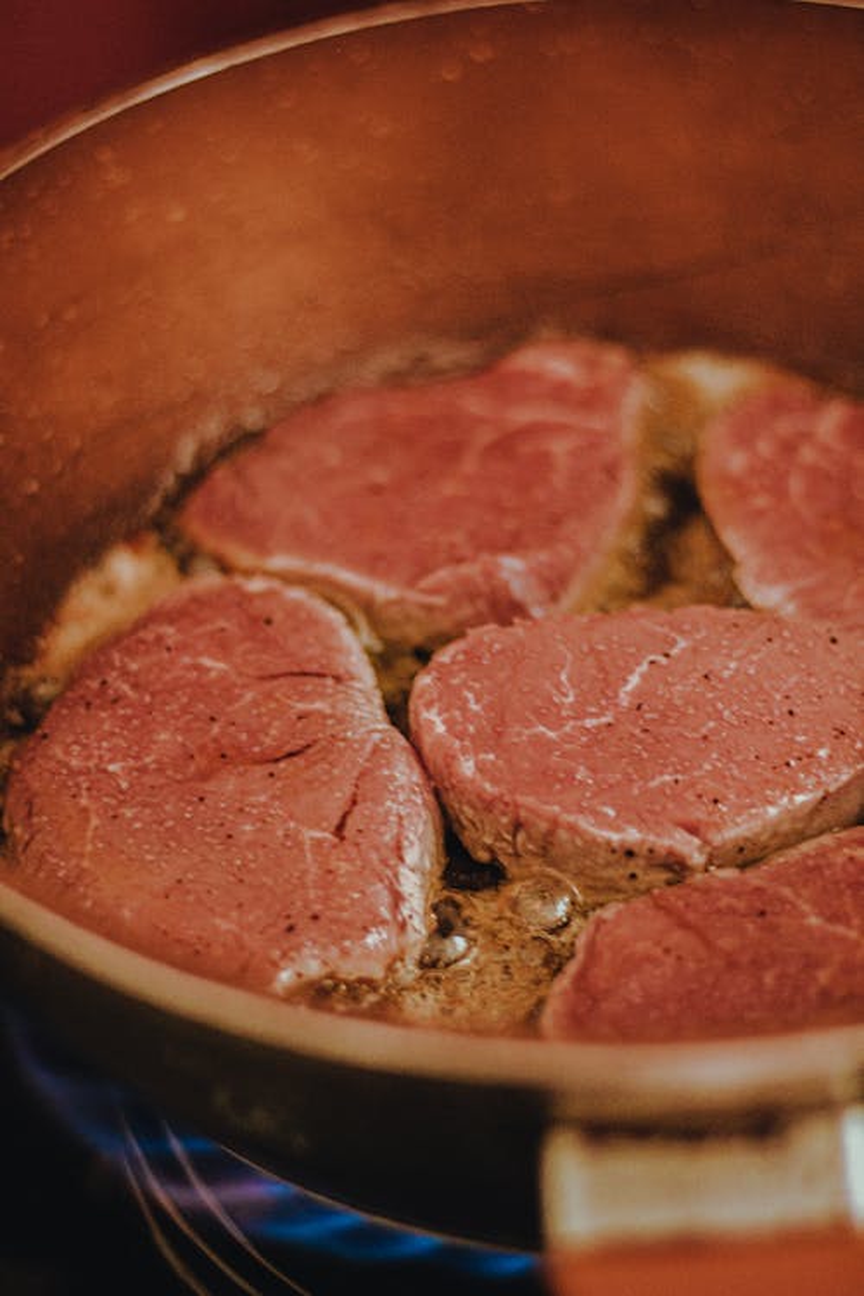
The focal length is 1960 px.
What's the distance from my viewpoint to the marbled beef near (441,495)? 41.1 cm.
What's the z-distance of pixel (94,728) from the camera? 36.7 cm.
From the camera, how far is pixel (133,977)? 27.2 cm.
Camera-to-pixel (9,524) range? 38.8 cm.
